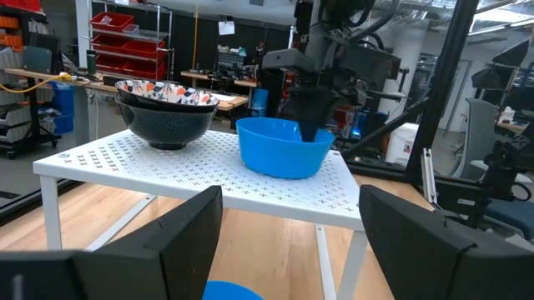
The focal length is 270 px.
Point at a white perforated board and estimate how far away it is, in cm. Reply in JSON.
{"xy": [115, 162], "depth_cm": 27.1}
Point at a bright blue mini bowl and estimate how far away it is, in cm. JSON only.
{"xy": [282, 157], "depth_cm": 28.0}
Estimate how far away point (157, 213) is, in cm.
43.2
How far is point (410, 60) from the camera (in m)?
3.44
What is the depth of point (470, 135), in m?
1.45
